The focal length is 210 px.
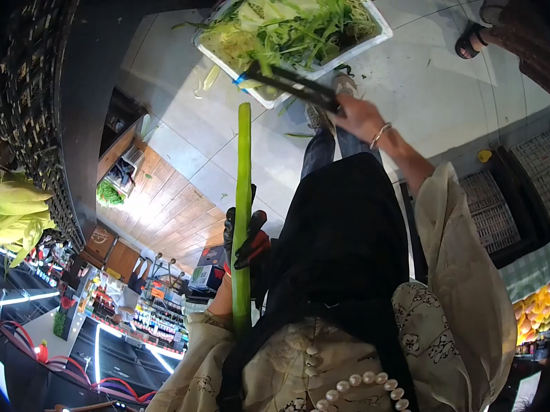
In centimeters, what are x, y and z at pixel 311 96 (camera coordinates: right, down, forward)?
(6.8, -20.3, 35.0)

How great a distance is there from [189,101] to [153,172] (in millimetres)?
810

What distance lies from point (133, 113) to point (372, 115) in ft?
4.277

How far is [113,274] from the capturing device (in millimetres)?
2719

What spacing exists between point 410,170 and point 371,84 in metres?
0.675

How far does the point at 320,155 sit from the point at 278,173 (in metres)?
0.518

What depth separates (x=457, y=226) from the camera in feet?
0.669

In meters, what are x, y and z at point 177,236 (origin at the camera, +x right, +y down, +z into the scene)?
(-1.204, 0.379, 2.412)

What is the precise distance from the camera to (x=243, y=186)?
12.69 inches

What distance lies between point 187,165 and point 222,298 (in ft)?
4.157

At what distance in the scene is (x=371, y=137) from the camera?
0.344 m

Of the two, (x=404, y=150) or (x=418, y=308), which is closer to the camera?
(x=418, y=308)

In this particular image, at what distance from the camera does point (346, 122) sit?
1.185 feet

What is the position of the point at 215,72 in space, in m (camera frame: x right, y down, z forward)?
(-0.283, -0.644, 0.840)

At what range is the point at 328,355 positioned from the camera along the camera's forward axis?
0.517 feet

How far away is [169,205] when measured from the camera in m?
1.862

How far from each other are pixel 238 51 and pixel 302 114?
43.0 centimetres

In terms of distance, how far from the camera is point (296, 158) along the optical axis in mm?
1172

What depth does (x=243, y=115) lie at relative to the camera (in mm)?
317
